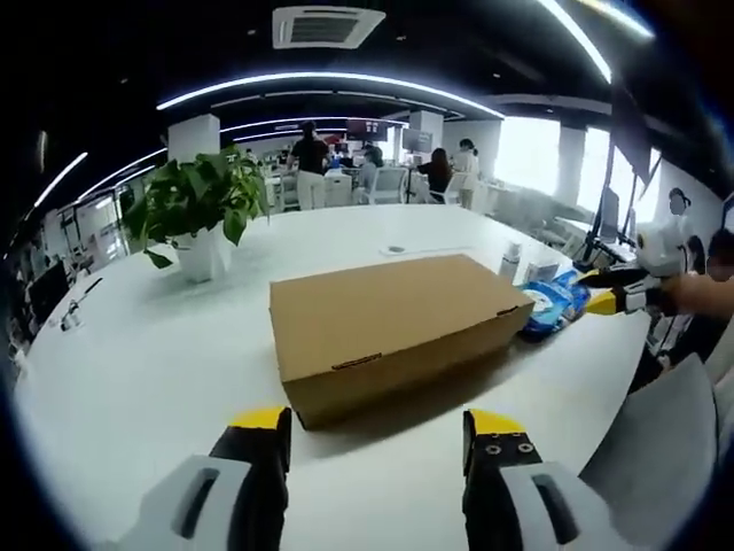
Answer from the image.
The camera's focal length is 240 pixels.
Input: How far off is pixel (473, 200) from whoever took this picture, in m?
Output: 3.603 m
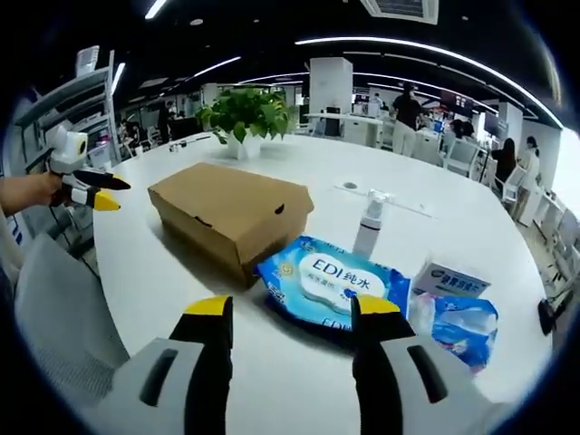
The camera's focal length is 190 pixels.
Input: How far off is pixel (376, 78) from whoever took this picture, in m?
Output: 4.775 m
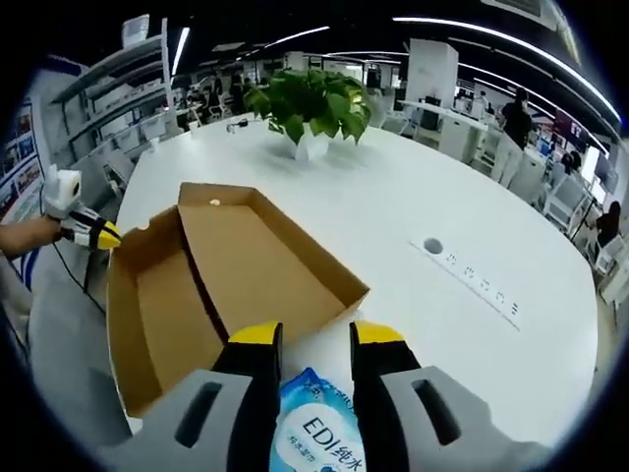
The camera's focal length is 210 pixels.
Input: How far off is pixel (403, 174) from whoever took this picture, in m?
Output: 0.547 m
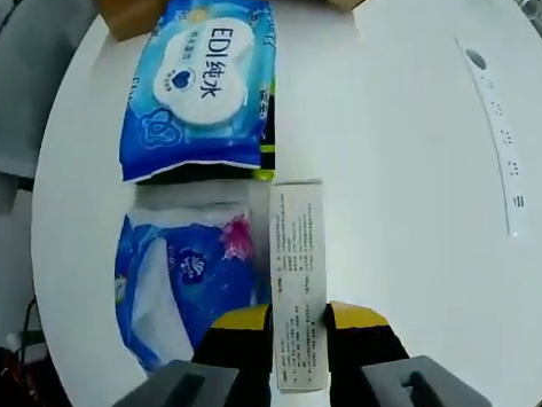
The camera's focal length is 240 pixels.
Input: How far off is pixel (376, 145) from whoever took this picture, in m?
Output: 0.187 m
